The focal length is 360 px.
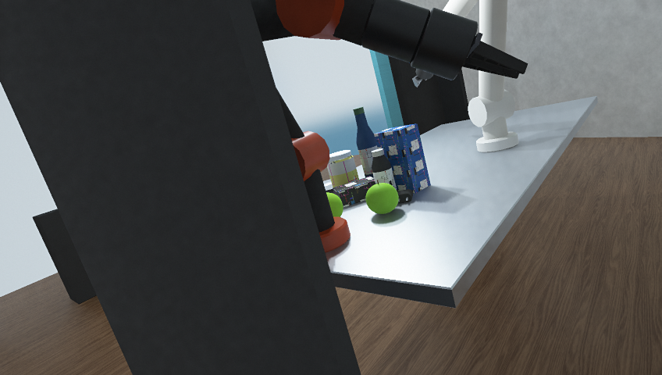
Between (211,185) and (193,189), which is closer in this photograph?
(211,185)

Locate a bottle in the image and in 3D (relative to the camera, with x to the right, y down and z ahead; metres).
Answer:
[364, 141], at (0.097, -0.130, 1.039)

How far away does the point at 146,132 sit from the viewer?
365mm

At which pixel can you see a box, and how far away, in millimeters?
(405,156), 876 millimeters

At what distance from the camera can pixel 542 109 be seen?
158.9 cm

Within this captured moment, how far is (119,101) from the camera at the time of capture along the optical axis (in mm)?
382

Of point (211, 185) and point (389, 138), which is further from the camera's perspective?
point (389, 138)

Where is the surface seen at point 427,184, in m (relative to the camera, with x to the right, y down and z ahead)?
(0.243, -0.007, 0.919)

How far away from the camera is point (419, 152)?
0.900 m

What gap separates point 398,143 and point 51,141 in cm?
68.5

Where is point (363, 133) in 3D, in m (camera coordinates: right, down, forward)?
(0.093, -0.155, 1.041)

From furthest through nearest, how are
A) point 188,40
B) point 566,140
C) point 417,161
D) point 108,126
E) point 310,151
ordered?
point 566,140
point 417,161
point 310,151
point 108,126
point 188,40

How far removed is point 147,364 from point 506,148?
1.048 meters

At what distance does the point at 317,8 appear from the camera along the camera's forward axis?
1.518 feet

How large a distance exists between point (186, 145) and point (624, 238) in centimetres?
206.9

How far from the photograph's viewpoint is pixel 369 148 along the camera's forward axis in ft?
3.418

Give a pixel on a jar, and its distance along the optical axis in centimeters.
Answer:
[342,168], 102.4 centimeters

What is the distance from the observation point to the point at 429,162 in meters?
1.179

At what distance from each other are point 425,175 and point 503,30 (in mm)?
447

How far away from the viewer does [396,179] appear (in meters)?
0.928

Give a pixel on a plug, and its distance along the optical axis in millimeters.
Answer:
(404, 196), 839 millimeters
